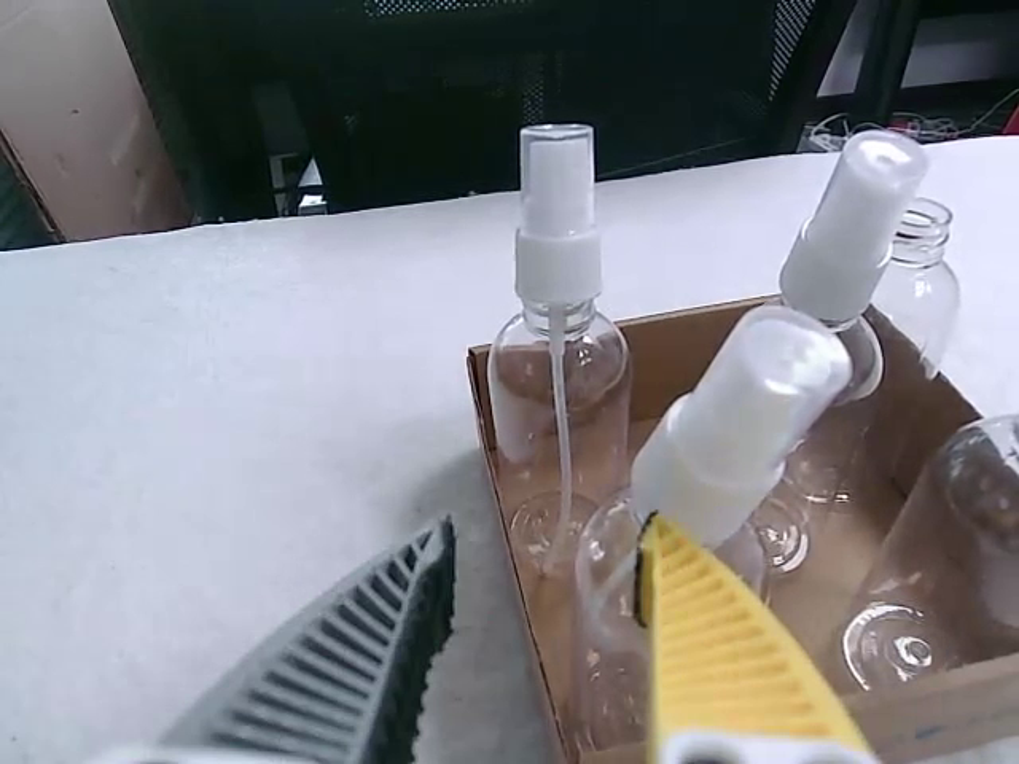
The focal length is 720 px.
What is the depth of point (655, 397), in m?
0.312
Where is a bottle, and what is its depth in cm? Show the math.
Pixel: (561, 357)
Opposite edges: (492, 349), (628, 349)
Size in pixels = 628 - 492 = 136 px
True size ≈ 4.1 cm
Distance = focal length * true size / size in pixels = 720 * 4.1 / 136 = 21.7 cm
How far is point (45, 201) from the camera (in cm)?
102.8
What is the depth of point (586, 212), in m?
0.185
